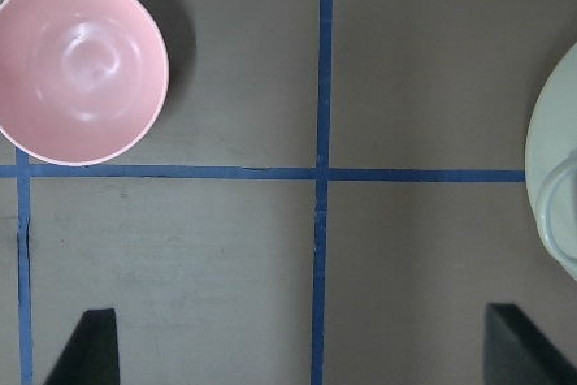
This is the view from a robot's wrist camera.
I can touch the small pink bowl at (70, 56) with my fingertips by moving 15.3cm to the left, 6.0cm up and 31.4cm forward.
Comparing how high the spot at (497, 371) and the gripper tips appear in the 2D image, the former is lower.
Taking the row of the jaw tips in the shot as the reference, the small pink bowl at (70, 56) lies above it.
